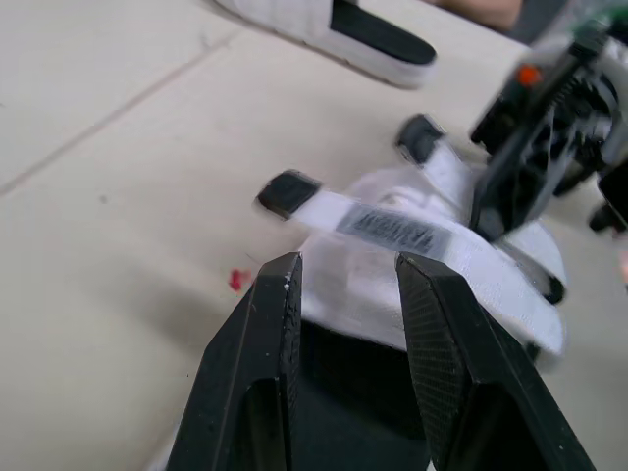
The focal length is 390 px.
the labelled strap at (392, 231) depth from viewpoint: 14 cm
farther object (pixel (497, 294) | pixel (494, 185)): Pixel (494, 185)
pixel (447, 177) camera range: 16 cm
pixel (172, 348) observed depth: 17 cm
